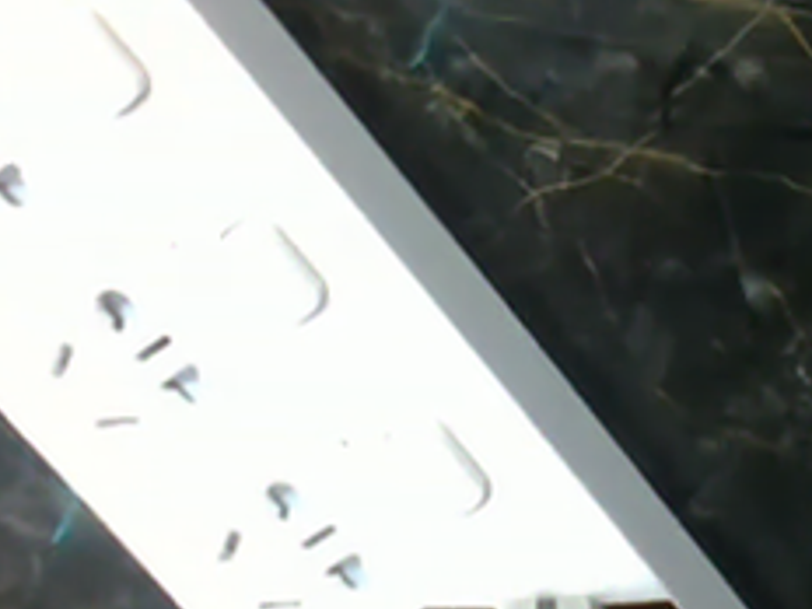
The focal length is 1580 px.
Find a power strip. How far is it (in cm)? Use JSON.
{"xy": [33, 99], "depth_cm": 23.9}
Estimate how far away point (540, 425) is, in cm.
25.6
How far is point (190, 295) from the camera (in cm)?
24.9
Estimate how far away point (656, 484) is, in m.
0.285
